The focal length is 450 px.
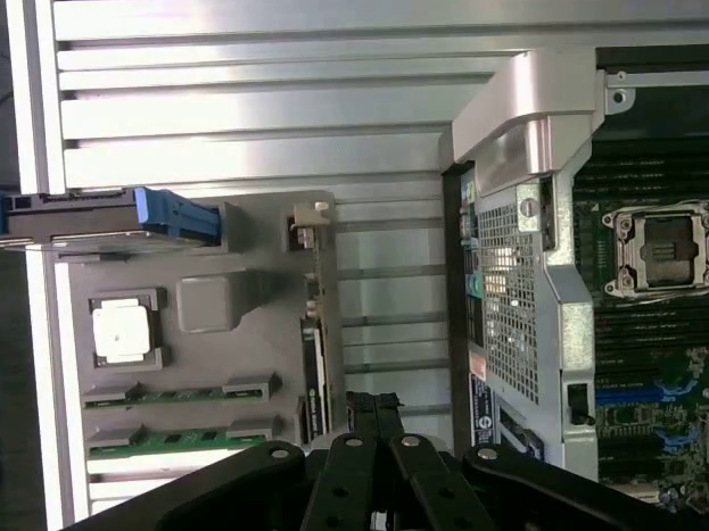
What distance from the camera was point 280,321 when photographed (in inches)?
14.37

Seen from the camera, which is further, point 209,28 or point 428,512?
point 209,28

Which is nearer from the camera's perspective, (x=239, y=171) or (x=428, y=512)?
(x=428, y=512)

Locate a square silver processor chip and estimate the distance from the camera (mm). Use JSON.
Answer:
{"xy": [123, 329], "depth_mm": 348}

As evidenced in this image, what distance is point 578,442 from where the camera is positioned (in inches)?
8.33

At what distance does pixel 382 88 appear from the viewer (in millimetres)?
374

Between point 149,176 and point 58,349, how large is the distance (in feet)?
0.54

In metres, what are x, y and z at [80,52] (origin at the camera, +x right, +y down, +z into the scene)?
(-0.225, -0.175, 0.366)

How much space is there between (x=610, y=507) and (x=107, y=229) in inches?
8.75

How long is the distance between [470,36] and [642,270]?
0.24 metres

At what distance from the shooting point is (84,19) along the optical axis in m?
0.36

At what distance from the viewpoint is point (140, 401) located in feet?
1.13

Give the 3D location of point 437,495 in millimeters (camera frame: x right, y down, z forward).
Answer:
(15, 43, 82)

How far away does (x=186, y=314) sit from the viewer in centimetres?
22.7

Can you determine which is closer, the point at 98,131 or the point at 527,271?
the point at 527,271

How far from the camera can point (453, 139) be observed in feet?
1.05

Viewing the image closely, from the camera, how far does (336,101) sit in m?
0.37

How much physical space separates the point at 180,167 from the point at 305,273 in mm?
136
